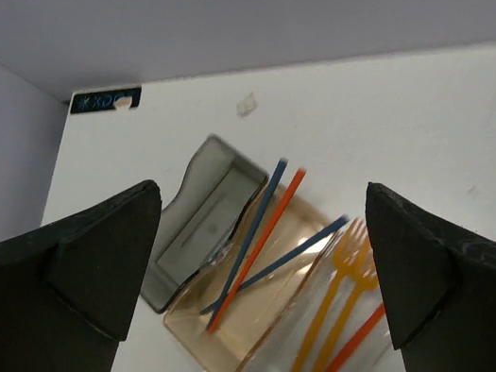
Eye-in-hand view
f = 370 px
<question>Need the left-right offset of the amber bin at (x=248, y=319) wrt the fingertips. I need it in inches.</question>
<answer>0.8 inches to the left</answer>
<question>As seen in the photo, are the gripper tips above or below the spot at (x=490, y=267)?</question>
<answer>above</answer>
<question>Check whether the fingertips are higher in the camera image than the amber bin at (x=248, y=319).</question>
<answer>yes</answer>
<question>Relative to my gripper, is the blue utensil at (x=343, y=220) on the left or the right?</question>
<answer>right</answer>
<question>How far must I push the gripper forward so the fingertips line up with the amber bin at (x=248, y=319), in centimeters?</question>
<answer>1.8 centimeters</answer>
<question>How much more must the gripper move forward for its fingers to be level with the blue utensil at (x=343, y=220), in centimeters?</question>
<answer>7.0 centimeters</answer>
